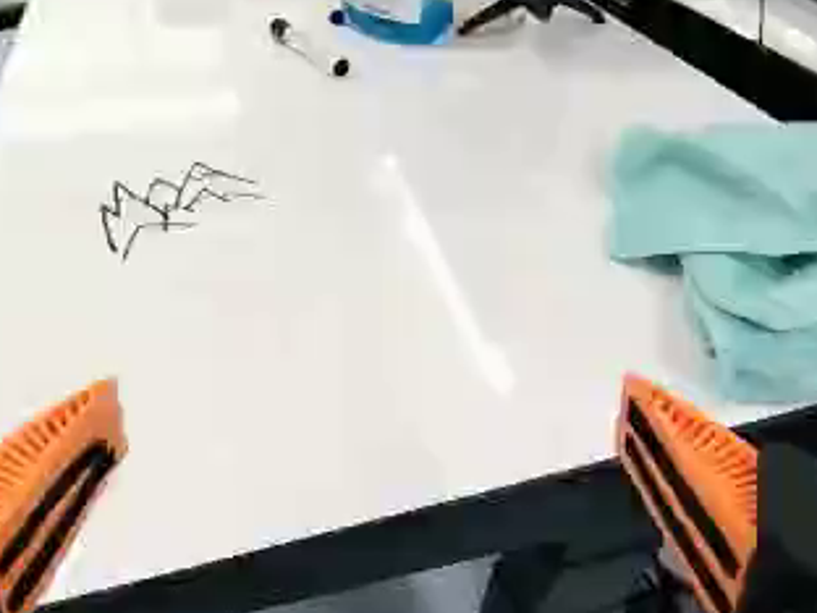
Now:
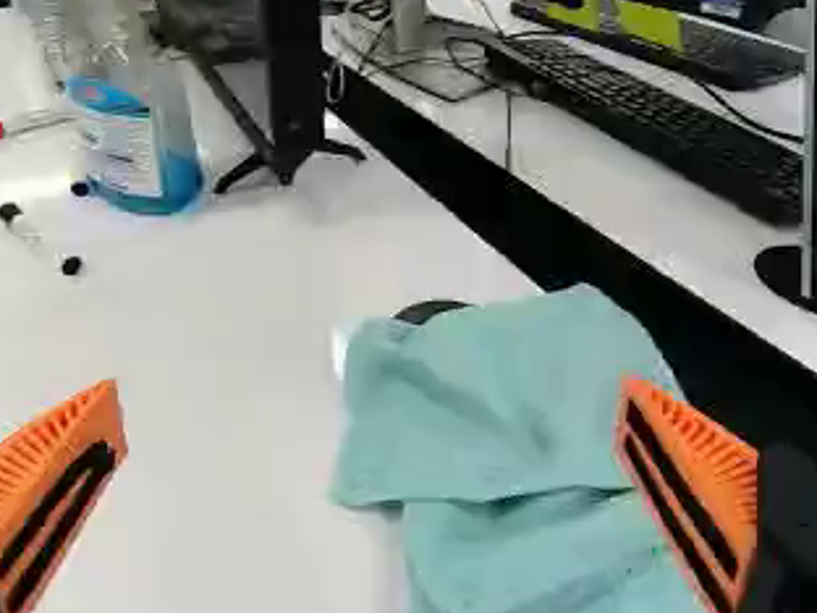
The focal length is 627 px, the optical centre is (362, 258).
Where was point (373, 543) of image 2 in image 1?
[648, 290]
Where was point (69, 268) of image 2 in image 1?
[339, 69]
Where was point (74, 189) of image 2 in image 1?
[332, 18]
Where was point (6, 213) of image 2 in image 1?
[277, 26]
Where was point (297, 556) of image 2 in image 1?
[578, 286]
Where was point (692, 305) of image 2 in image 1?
out of view
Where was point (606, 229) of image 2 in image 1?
out of view
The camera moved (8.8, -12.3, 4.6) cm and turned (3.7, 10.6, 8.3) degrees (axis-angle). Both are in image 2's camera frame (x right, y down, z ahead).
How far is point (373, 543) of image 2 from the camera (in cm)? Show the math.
In image 1: (648, 290)
Lens distortion: small
Without the rotation = (648, 290) rotated by (-3.7, -10.6, -8.3) degrees = (523, 296)
Shift in y = 296 - 543 = -247 px
Pixels from centre = 296 - 258 = 38 px
Depth = (focal length * move down - pixels from centre * move ahead) / shift = (627 * (-12.3) - 38 * 4.6) / (-247) = (-7712.1 - 174.8) / (-247) = -7886.9 / (-247) = 31.9 cm
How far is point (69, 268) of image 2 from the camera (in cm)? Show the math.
In image 1: (339, 69)
Lens distortion: small
Without the rotation = (339, 69) rotated by (-3.7, -10.6, -8.3) degrees = (198, 122)
Shift in y = 122 - 268 = -146 px
Pixels from centre = 122 - 258 = -136 px
Depth = (focal length * move down - pixels from centre * move ahead) / shift = (627 * (-12.3) - (-136) * 4.6) / (-146) = (-7712.1 - (-625.6)) / (-146) = -7086.5 / (-146) = 48.5 cm
